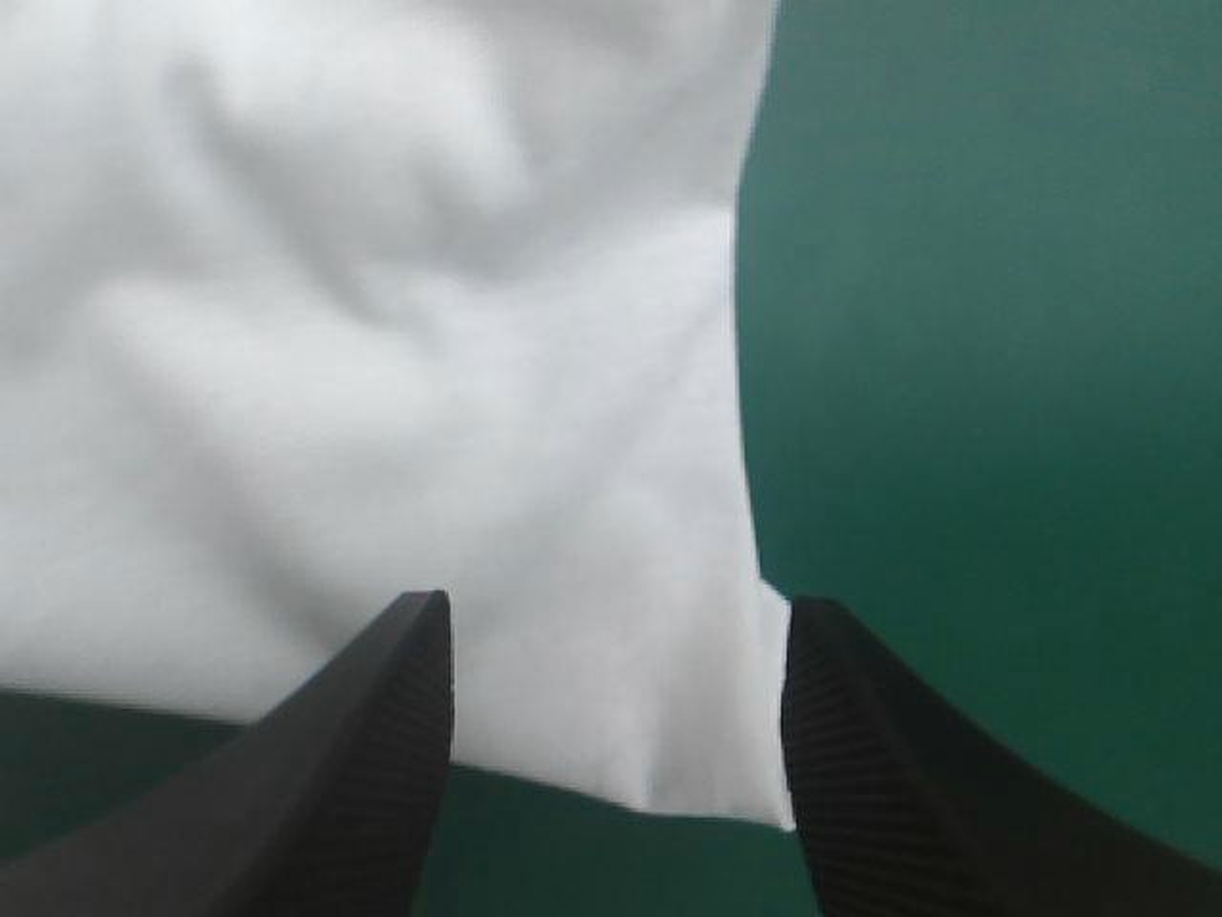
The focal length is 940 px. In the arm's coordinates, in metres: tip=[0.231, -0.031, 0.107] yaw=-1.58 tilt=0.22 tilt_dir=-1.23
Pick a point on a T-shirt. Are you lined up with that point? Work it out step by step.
T-shirt: at (384, 344)
Spot straight below the gripper: (579, 562)
Gap right in the image ≈ -0.028 m
Gap up in the image ≈ 0.037 m
Image right, in the arm's axes = (cos(yaw), sin(yaw)) = (cos(-1.58), sin(-1.58)) = (-0.009, -1.000)
Image up, in the arm's axes = (-sin(yaw), cos(yaw)) = (1.000, -0.009)
Move = gap right · image right + gap up · image up = -0.028 · (-0.009, -1.000) + 0.037 · (1.000, -0.009) = (0.037, 0.028) m
Target = tip + move = (0.231, -0.031) + (0.037, 0.028) = (0.268, -0.003) m
Length of the move = √(0.037² + 0.028²) = 0.046 m
Lined up (within 0.02 m)? 0.046 ≥ 0.02, so no
